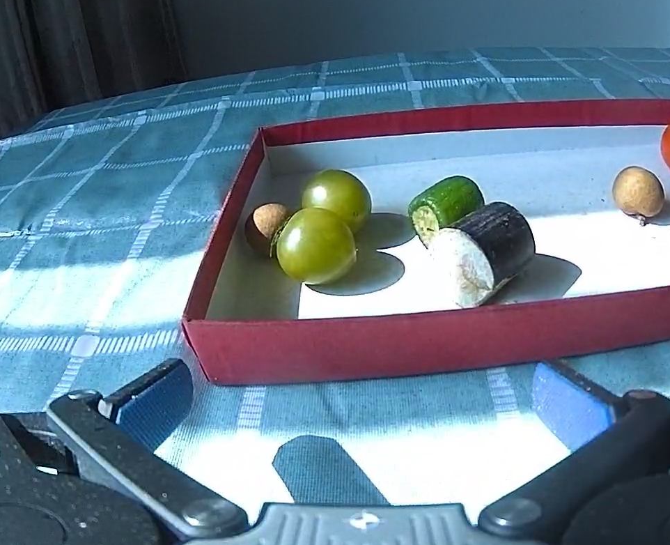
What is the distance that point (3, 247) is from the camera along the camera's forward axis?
30.4 cm

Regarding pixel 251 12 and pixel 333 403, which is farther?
pixel 251 12

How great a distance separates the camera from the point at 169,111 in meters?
0.476

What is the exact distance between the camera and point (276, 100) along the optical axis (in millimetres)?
465

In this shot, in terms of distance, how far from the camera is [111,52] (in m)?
1.039

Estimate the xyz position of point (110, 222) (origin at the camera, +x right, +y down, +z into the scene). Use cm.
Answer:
(-14.6, -3.1, 31.5)

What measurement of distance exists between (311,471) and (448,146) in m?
0.228

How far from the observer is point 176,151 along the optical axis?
0.400m

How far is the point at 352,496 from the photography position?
151 millimetres

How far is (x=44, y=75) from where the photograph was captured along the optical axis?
84.5 cm

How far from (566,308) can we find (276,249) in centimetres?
13.5

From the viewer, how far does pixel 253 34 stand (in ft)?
3.781

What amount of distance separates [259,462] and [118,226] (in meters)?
0.205

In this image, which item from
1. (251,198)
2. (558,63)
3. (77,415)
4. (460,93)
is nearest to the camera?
(77,415)

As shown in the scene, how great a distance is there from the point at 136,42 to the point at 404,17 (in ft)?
2.060

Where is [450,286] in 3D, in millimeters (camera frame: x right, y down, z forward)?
(46, 6, 203)

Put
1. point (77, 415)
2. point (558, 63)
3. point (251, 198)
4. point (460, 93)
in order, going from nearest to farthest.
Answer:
point (77, 415), point (251, 198), point (460, 93), point (558, 63)

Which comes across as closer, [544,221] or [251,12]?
[544,221]

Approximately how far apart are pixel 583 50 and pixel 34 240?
0.613 m

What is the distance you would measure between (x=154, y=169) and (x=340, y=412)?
269 mm

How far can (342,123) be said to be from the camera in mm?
319

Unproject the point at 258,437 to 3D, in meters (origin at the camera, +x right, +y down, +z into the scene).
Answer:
(-0.027, 0.057, 0.174)

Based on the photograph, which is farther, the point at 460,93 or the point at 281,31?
the point at 281,31
